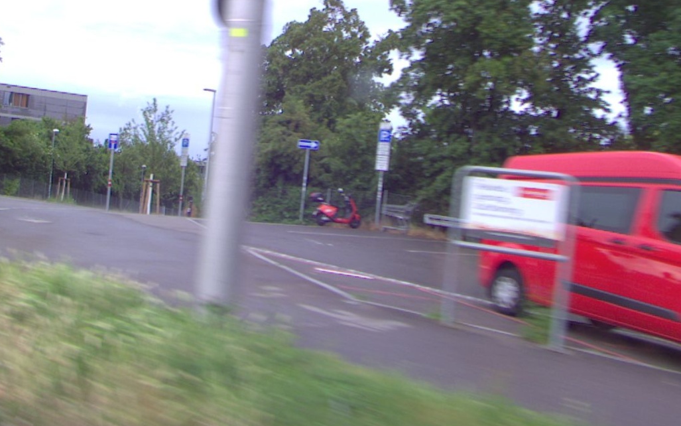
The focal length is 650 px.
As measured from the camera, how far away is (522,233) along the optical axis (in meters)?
6.84

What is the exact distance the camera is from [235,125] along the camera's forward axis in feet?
16.4

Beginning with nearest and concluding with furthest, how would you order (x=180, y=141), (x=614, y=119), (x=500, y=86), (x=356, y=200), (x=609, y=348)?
(x=609, y=348) < (x=500, y=86) < (x=614, y=119) < (x=356, y=200) < (x=180, y=141)

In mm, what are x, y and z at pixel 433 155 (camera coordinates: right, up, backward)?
(3089, 1895, -22842)

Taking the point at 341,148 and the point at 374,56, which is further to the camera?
the point at 374,56

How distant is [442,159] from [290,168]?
596 cm

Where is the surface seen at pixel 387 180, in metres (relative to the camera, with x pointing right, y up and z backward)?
(1.60, 1.13, -23.74)

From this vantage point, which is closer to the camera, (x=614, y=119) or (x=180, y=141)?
(x=614, y=119)

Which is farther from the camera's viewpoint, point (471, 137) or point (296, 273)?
point (471, 137)

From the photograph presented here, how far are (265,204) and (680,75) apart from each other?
46.0ft

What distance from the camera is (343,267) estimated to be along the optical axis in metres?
13.2

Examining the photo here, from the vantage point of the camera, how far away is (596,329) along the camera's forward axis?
10.3m

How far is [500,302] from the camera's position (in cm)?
991

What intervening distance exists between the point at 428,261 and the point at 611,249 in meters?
7.69

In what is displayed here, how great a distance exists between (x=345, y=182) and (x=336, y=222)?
3.53m

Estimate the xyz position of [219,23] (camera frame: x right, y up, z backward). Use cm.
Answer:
(-94, 142, -495)

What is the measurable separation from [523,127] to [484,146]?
231 cm

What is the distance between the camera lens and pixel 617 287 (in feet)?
26.9

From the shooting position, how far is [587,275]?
860cm

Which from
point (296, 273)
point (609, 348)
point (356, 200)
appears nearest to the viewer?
point (609, 348)

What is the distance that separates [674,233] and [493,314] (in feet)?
8.26

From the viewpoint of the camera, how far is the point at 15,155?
4438cm

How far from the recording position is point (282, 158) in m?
25.3
